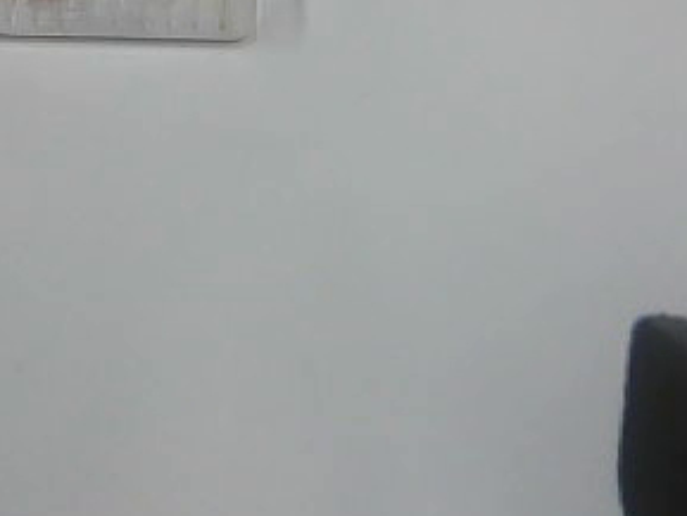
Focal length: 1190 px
The Euclidean distance from the surface at (619, 115) to the surface at (62, 181) measures 21.0 centimetres.
In camera coordinates, the surface at (509, 393) has a depth of 39.3 centimetres.
From the lens, the surface at (602, 179) is about 44.3 centimetres away.
In camera coordinates, the surface at (62, 181) has a depth of 42.4 centimetres.
Along the camera's viewing axis, the surface at (269, 338) is 39.6 centimetres out.
Between the surface at (148, 452) and the surface at (619, 115), the more distant from the lens is the surface at (619, 115).
The camera sees the surface at (614, 336) at a depth of 40.9 centimetres.
The distance separating the surface at (148, 452) and the surface at (602, 179) is roughly 19.1 centimetres.
